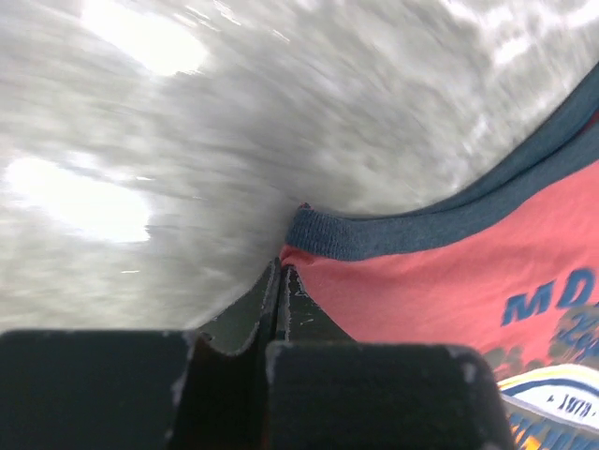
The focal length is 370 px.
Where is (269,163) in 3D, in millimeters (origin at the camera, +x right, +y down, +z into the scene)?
(-12, -26, 148)

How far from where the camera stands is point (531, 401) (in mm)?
234

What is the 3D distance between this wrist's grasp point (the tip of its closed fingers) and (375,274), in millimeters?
49

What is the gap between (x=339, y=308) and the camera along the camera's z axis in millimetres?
176

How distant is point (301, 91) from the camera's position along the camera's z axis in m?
0.142

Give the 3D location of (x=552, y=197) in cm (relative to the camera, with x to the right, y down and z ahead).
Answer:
(12.8, -1.5, 18.2)

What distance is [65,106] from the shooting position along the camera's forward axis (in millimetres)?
126

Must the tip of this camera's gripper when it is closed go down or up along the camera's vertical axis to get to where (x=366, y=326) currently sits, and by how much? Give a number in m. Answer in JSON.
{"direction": "down", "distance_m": 0.032}

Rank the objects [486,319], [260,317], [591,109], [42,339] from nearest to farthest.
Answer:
[42,339] < [260,317] < [591,109] < [486,319]

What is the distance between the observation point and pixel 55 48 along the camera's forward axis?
0.120 metres

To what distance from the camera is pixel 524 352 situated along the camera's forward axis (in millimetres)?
215

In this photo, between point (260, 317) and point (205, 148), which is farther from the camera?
point (205, 148)

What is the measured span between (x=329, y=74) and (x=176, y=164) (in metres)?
0.069

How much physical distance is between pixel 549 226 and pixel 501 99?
7.4 centimetres

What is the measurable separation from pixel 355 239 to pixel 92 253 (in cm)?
10.9

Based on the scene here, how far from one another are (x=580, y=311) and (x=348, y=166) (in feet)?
0.568

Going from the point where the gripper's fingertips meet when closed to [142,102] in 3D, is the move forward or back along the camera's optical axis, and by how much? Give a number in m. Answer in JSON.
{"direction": "back", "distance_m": 0.019}

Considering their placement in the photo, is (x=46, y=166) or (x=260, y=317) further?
(x=46, y=166)

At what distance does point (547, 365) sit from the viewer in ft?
0.737

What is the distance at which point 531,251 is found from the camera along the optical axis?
19.0 cm

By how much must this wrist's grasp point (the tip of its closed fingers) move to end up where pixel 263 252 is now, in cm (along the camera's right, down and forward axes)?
(-0.9, -0.7, 1.1)

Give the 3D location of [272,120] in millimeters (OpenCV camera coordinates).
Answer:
(-10, -42, 143)

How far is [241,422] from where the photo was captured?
0.200 feet

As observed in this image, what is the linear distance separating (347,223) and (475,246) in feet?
0.231

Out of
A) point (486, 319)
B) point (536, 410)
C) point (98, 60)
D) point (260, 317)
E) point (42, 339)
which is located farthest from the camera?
point (536, 410)

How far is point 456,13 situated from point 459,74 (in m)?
0.023

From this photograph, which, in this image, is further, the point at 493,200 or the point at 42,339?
the point at 493,200
